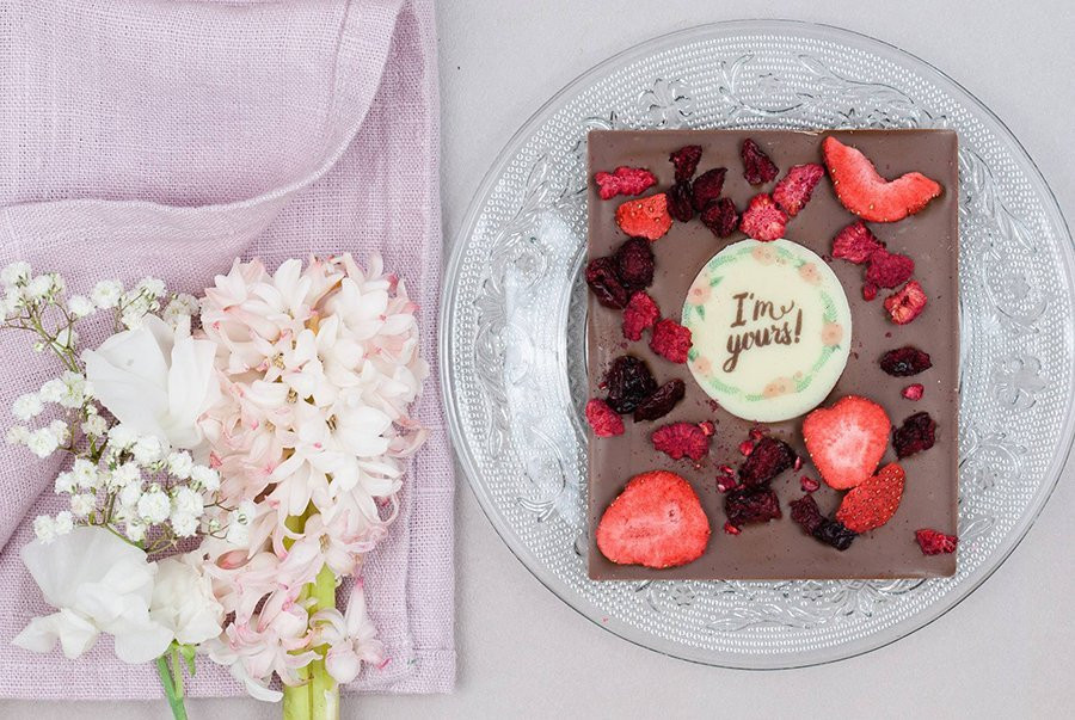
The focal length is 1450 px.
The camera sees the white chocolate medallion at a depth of 45.0 centimetres.
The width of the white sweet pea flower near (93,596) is 4.9 centimetres.
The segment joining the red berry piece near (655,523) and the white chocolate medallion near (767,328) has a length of 7.0 centimetres.
